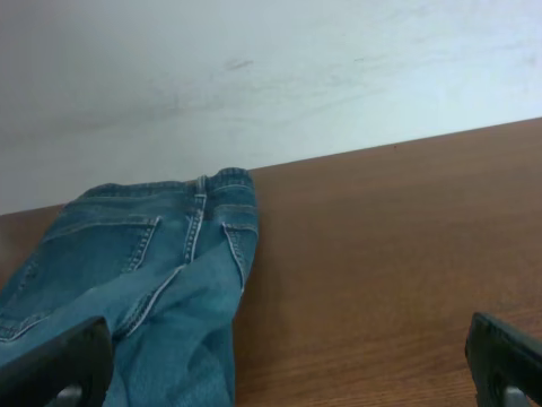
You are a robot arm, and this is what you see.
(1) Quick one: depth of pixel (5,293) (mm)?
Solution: roughly 371 mm
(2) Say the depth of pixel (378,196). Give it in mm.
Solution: roughly 477 mm
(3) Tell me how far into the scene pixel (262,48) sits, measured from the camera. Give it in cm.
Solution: roughly 54.7 cm
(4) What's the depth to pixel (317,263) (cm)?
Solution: roughly 38.3 cm
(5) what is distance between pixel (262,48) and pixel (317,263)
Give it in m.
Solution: roughly 0.342 m
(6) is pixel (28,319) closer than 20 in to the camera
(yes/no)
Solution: yes
